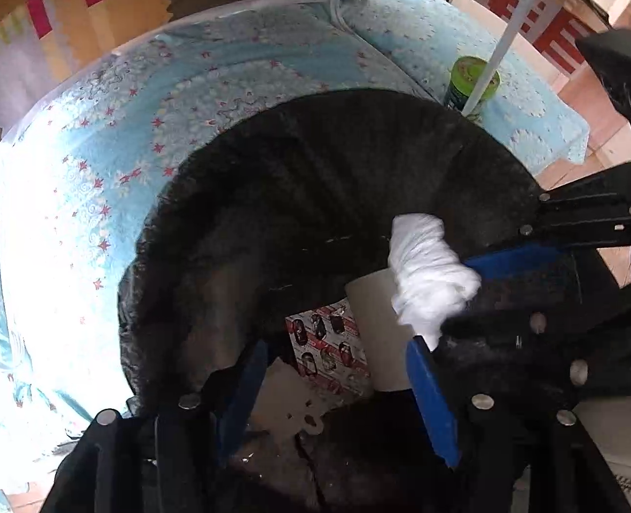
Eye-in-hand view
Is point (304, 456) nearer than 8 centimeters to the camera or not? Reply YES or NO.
NO.

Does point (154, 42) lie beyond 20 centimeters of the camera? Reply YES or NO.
YES.

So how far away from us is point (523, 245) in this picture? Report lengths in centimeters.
11.7 centimeters.

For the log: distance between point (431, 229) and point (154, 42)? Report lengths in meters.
0.515 meters.

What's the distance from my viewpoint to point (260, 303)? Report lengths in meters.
0.232 meters.

